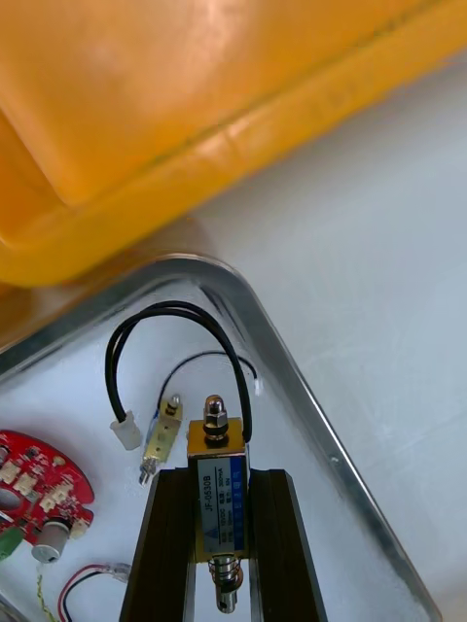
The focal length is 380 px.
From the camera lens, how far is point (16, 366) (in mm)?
180

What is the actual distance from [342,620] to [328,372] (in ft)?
0.717

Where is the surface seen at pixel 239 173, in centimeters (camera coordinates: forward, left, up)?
(12.3, -0.5, 4.1)

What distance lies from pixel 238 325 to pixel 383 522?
0.555 feet

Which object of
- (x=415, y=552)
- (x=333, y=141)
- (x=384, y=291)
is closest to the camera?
(x=333, y=141)

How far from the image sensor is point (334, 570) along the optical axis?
27.8cm

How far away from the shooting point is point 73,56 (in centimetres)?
16.4

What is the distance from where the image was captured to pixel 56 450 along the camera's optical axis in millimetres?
205

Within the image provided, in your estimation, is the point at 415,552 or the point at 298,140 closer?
the point at 298,140

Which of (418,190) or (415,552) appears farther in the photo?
(415,552)

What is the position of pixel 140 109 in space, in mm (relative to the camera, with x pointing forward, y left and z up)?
(173, 38, 88)

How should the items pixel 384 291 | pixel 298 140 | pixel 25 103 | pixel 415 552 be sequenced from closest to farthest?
pixel 298 140 → pixel 25 103 → pixel 384 291 → pixel 415 552

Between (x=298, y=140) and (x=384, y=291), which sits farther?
(x=384, y=291)

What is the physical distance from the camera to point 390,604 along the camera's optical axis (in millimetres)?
300

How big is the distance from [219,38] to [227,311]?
127mm

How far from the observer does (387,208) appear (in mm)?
202

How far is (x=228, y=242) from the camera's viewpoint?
19.8 cm

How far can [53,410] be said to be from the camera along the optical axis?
0.212 meters

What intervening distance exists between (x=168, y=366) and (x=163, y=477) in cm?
11.5

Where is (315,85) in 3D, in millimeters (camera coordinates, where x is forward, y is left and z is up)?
(118, -28, 67)

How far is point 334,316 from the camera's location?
21.7cm

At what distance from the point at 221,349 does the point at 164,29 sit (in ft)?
0.508

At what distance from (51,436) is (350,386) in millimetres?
179
